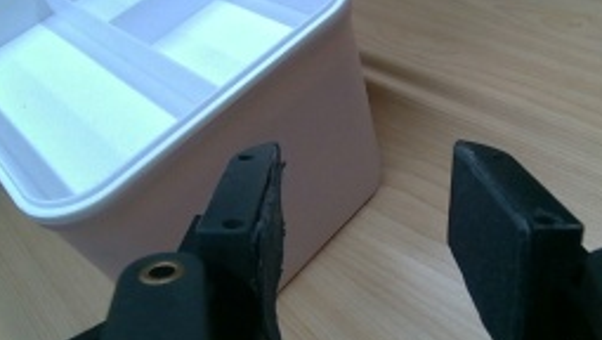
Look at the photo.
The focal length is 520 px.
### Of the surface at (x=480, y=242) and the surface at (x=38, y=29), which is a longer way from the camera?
The surface at (x=38, y=29)

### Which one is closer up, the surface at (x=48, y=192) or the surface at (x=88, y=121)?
The surface at (x=48, y=192)

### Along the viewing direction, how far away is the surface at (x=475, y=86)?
13.3 inches

